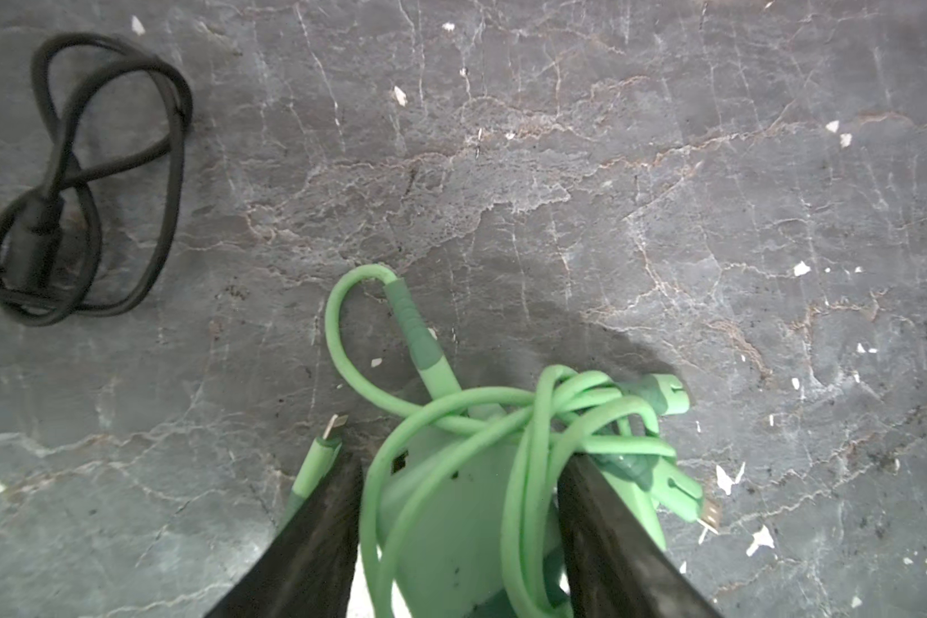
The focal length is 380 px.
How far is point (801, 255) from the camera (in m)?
0.139
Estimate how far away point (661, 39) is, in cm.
13.3
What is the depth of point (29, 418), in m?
0.096
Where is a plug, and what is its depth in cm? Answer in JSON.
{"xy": [36, 230], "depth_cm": 8.7}
